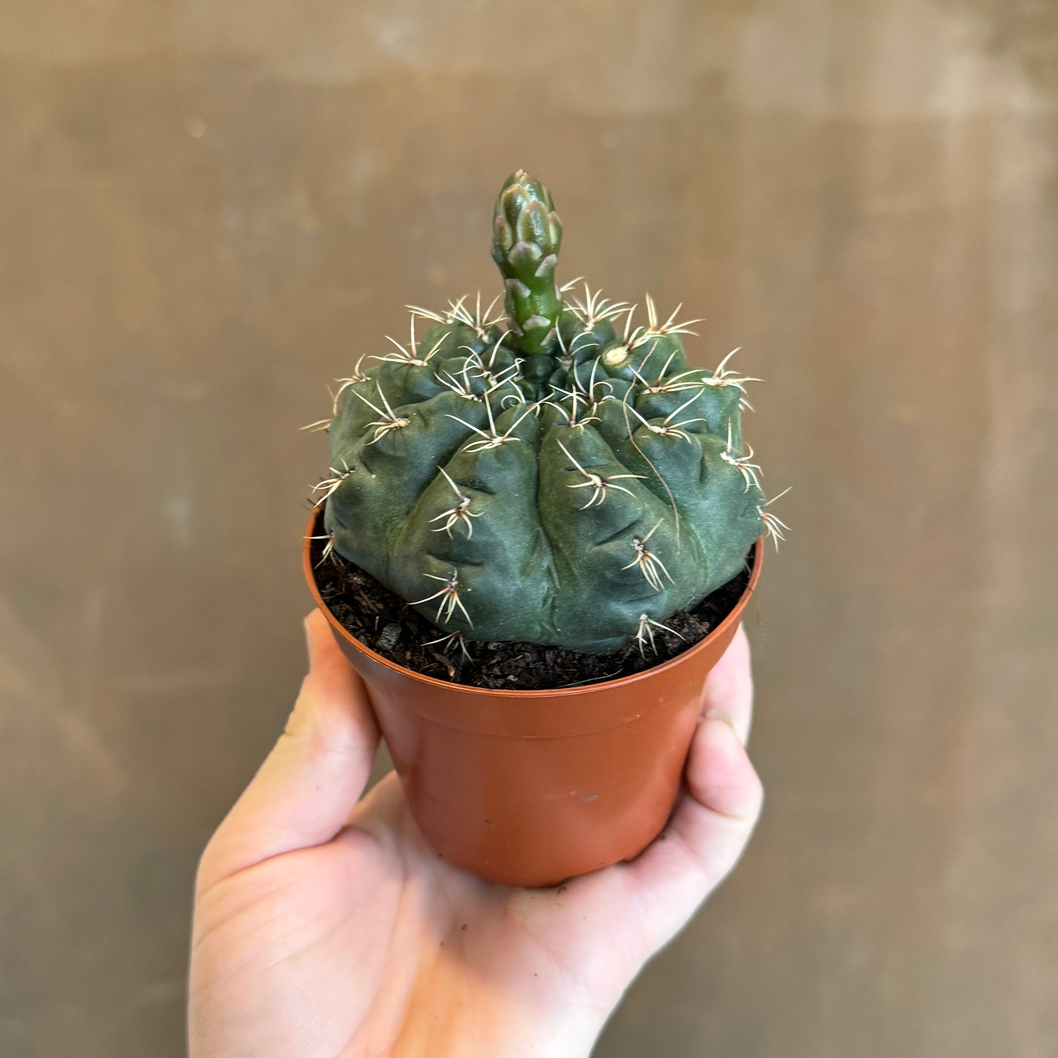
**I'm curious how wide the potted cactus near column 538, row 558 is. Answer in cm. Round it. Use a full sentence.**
A gripper closing on the potted cactus near column 538, row 558 needs an opening of about 9 cm.

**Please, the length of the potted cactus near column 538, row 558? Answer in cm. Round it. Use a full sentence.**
The longest side of the potted cactus near column 538, row 558 is approximately 13 cm.

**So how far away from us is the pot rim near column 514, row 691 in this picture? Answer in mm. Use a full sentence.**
The z-distance from the camera to the pot rim near column 514, row 691 is 225 mm.

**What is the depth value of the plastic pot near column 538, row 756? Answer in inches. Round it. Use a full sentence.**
The distance between the lens and the plastic pot near column 538, row 756 is 10 in.

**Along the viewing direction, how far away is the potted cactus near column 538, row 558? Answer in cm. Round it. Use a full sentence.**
Along the camera's viewing axis, the potted cactus near column 538, row 558 is 22 cm out.

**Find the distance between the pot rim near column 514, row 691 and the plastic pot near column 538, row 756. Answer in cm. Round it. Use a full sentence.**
From the pot rim near column 514, row 691 to the plastic pot near column 538, row 756 it is 2 cm.

